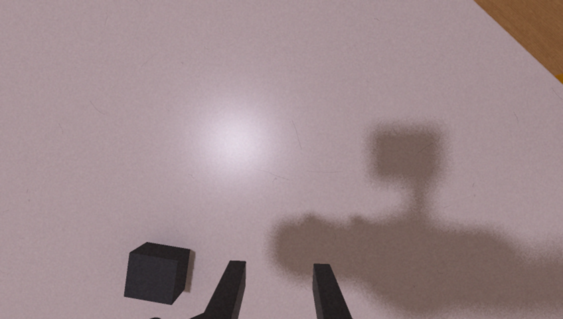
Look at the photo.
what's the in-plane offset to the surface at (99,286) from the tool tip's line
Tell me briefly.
Translate 16.2 centimetres to the left and 8.4 centimetres down.
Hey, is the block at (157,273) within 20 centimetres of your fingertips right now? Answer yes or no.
yes
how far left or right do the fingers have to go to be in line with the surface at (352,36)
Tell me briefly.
5.8 centimetres to the right or so.
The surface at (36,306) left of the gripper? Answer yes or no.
yes
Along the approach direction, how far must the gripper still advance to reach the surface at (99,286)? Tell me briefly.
I'd say 14.3 centimetres.
